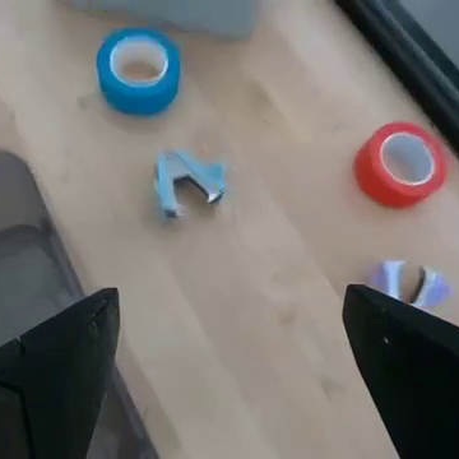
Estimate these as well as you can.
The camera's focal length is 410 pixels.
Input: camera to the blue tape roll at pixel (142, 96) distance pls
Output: I'd estimate 0.299 metres.
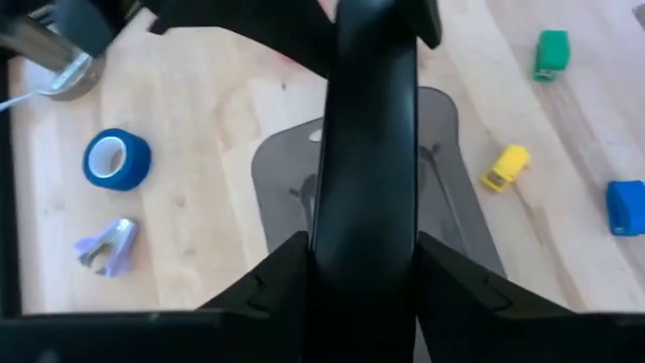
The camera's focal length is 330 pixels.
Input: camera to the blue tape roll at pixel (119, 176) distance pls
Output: I'd estimate 0.317 metres.
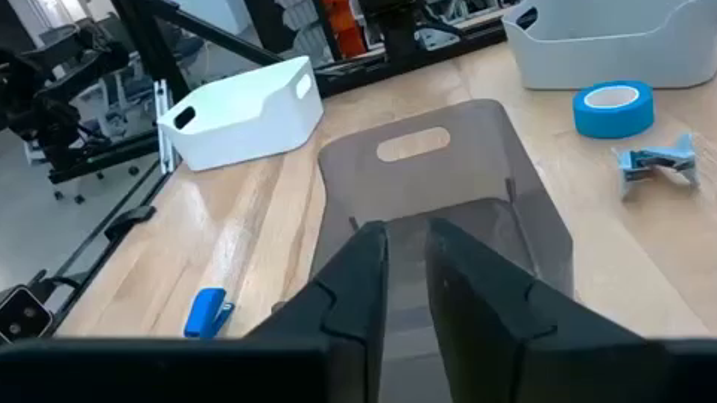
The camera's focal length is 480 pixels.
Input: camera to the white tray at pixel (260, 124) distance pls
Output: I'd estimate 0.594 metres.
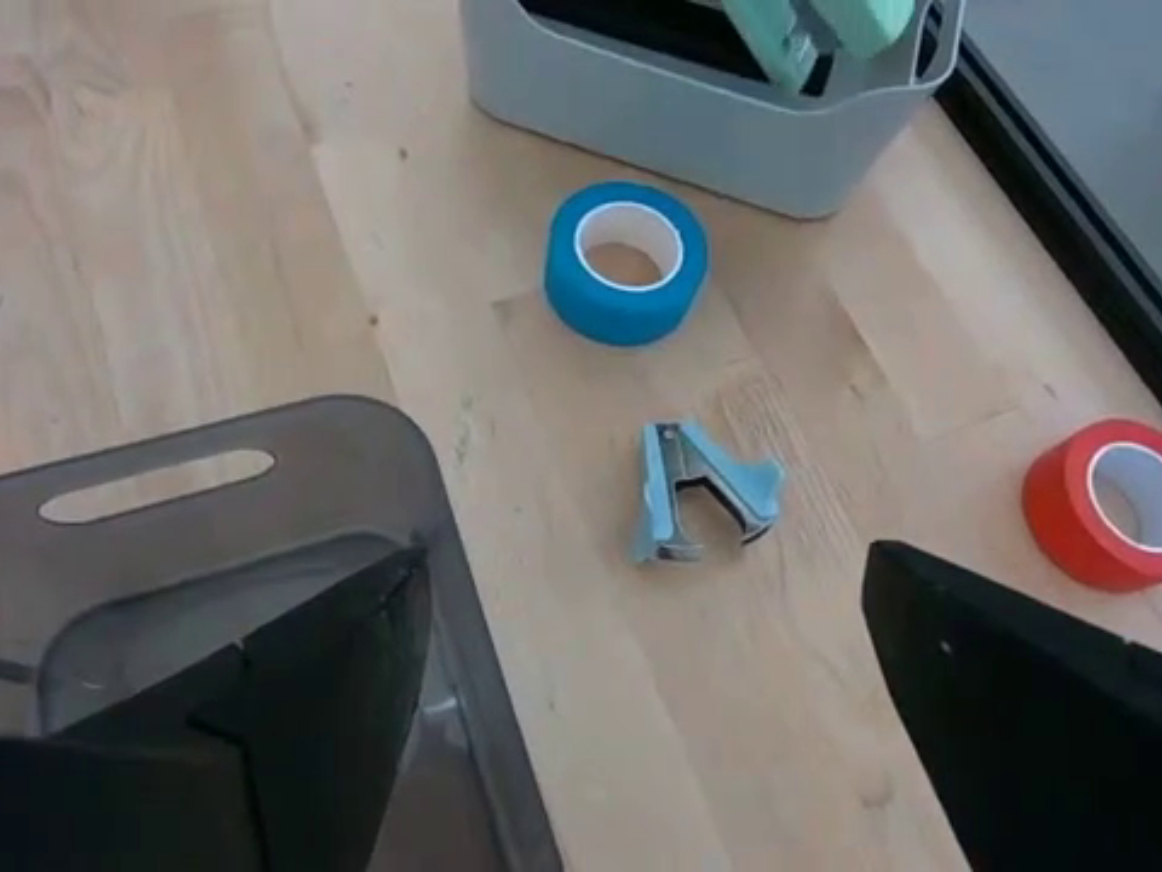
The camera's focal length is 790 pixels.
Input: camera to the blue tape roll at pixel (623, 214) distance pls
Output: I'd estimate 0.312 metres.
